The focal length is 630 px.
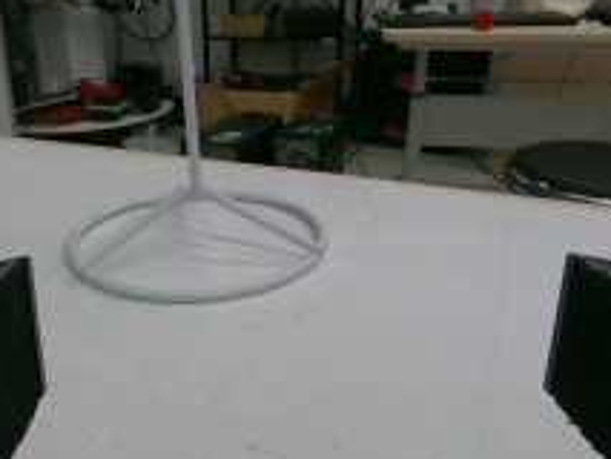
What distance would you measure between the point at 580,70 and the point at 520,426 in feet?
7.70

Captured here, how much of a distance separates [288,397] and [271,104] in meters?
2.46

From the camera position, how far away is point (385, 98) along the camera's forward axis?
2941mm

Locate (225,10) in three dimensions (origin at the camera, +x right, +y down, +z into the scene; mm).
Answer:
(-430, -1151, 3315)

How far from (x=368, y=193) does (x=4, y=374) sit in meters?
0.34

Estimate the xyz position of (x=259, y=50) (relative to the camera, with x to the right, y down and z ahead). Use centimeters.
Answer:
(-24.2, -90.9, 322.1)

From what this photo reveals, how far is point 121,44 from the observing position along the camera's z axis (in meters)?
3.46

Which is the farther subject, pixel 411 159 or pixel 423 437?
pixel 411 159

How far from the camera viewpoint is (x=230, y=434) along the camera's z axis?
7.58 inches

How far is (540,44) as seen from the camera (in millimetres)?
1360

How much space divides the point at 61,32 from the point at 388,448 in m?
3.23

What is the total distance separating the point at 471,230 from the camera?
0.35 metres

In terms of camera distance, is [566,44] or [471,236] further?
[566,44]

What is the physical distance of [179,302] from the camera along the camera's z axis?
0.27 m

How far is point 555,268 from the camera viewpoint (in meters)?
0.31

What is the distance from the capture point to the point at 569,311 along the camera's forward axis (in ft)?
0.34

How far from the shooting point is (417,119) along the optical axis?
6.055 ft

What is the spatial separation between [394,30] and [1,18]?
6.676ft

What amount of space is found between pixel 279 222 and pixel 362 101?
268.6cm

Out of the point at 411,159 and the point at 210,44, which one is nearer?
the point at 411,159

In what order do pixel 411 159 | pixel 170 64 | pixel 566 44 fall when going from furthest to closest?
1. pixel 170 64
2. pixel 411 159
3. pixel 566 44

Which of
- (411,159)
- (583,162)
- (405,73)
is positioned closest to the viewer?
(583,162)

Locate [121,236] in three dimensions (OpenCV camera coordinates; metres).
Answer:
(-0.097, 0.004, 0.321)
